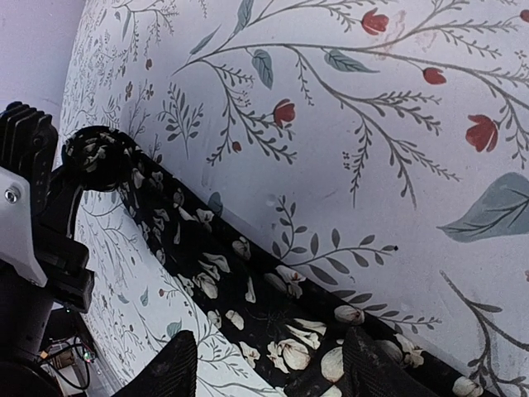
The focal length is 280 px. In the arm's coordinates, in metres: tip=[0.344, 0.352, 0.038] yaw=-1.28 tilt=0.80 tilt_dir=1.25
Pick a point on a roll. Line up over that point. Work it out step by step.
Roll: pixel (104, 153)
Where the gripper would land: (295, 324)
Gap right in the picture ≈ -0.167 m
Gap up in the picture ≈ 0.088 m
Picture right, in the arm's axes = (cos(yaw), sin(yaw)) = (cos(-1.28), sin(-1.28)) = (0.287, -0.958)
Picture up, in the arm's axes = (-sin(yaw), cos(yaw)) = (0.958, 0.287)
Move = gap right * picture right + gap up * picture up = -0.167 * (0.287, -0.958) + 0.088 * (0.958, 0.287) = (0.036, 0.185) m
Target = tip + move = (0.344, 0.352) + (0.036, 0.185) = (0.380, 0.537) m
Length of the move = sqrt(0.036^2 + 0.185^2) = 0.188 m
Already lined up (within 0.02 m)? 0.188 >= 0.02, so no
